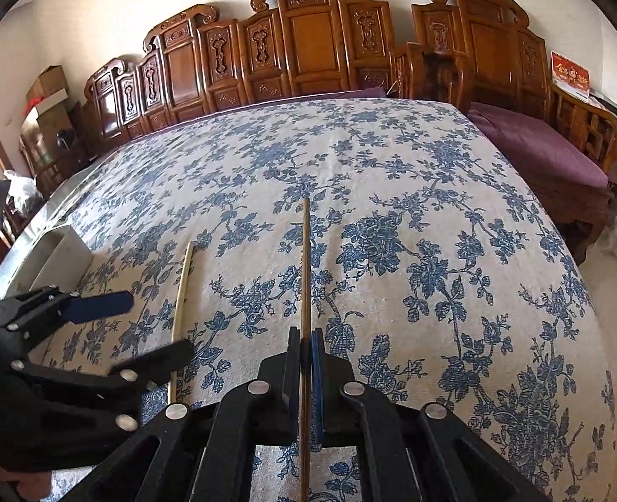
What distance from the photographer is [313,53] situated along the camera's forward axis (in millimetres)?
928

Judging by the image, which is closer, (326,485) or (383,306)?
(326,485)

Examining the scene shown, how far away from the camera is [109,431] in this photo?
57mm

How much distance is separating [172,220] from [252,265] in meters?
0.14

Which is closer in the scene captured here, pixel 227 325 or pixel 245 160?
pixel 227 325

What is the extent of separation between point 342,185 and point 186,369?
21.1cm

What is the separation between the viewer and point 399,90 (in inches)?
29.20

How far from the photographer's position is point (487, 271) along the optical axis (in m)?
0.16

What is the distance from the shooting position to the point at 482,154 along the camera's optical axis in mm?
281

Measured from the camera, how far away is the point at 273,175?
0.29m

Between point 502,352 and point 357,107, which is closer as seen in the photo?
point 502,352

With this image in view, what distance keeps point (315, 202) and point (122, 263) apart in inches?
8.38

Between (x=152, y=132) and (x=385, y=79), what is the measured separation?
1.32m

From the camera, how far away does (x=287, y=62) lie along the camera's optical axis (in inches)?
38.35

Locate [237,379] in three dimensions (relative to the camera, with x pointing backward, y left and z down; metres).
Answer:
(-0.135, 0.041, 0.073)

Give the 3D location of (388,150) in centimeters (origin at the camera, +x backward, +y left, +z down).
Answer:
(-30.0, -9.8, -12.6)

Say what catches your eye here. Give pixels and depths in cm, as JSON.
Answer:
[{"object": "blue-flowered cloth", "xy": [435, 240], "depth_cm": 18.6}, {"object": "brown chopstick", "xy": [306, 257], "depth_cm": 16.5}]

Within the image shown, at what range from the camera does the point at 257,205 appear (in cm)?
25.1
